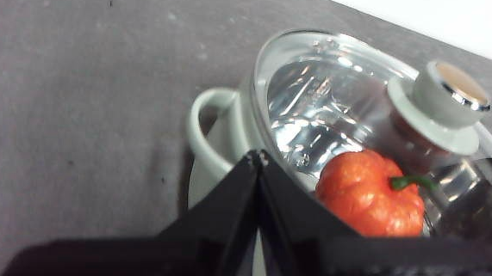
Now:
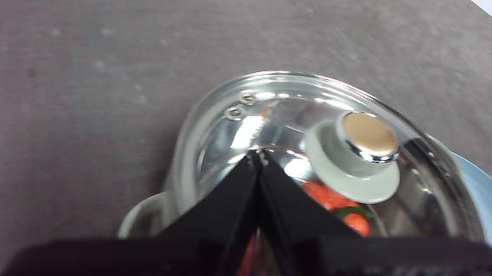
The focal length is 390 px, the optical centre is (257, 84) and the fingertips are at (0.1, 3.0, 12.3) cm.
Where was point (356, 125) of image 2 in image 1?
[448, 72]
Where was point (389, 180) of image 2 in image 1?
[468, 138]
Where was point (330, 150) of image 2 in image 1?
[415, 96]
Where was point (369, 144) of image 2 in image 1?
[462, 89]
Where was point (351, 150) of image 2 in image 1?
[445, 88]
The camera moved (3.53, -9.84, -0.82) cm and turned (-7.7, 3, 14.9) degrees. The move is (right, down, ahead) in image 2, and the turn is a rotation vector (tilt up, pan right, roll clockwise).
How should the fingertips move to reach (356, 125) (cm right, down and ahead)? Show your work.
In image 1: (448, 72)
Lens distortion: small
Without the rotation = (448, 72) rotated by (7.7, -3, -14.9) degrees = (411, -26)
Disparity in y = -26 - 125 = -151 px
Pixels from centre = -26 - 84 = -110 px
Depth = (focal length * move down - pixels from centre * move ahead) / disparity = (390 * (-9.84) - (-110) * (-0.82)) / (-151) = (-3837.6 - 90.2) / (-151) = -3927.8 / (-151) = 26.0 cm
Right of the camera = (x - centre x) * depth / focal length = (356 - 257) * 26.0 / 390 = 6.6 cm
Down from the camera = (y - centre y) * depth / focal length = (125 - 84) * 26.0 / 390 = 2.7 cm
Offset = (right, down, depth) - fingertips = (6.6, 2.7, 26.0) - (0.1, 3.0, 12.3) = (6.5, -0.3, 13.7) cm
Is that point where the fingertips would close? no
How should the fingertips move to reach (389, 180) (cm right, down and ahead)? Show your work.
In image 1: (468, 138)
Lens distortion: small
Without the rotation = (468, 138) rotated by (7.7, -3, -14.9) degrees = (442, 33)
Disparity in y = 33 - 180 = -147 px
Pixels from centre = 33 - 84 = -51 px
Depth = (focal length * move down - pixels from centre * move ahead) / disparity = (390 * (-9.84) - (-51) * (-0.82)) / (-147) = (-3837.6 - 41.82) / (-147) = -3879.42 / (-147) = 26.4 cm
Right of the camera = (x - centre x) * depth / focal length = (389 - 257) * 26.4 / 390 = 8.9 cm
Down from the camera = (y - centre y) * depth / focal length = (180 - 84) * 26.4 / 390 = 6.5 cm
Offset = (right, down, depth) - fingertips = (8.9, 6.5, 26.4) - (0.1, 3.0, 12.3) = (8.8, 3.5, 14.1) cm
Is that point where the fingertips would close? no
